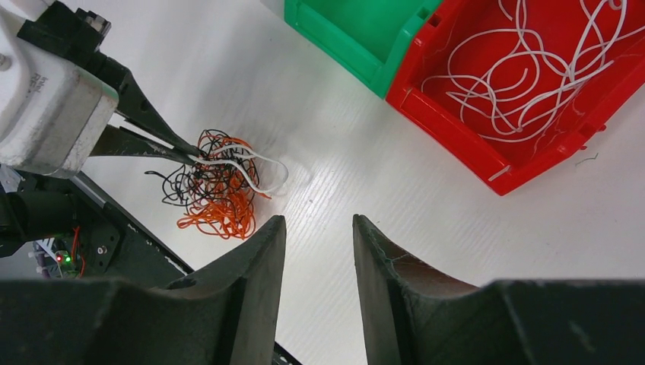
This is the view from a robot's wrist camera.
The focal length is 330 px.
Where's the red tray at (506, 163) relative to the claw, left or right?

Right, judging by the image.

Report the distance the red tray at (506, 163) lies ahead of the fingertips along the gripper's heading. Measure in mm.

76 mm ahead.

is the gripper right of the glossy green bin at (363, 30)
Answer yes or no.

no

What's the z-distance of the glossy green bin at (363, 30) from the camera? Measure in mm.

The depth is 306 mm.

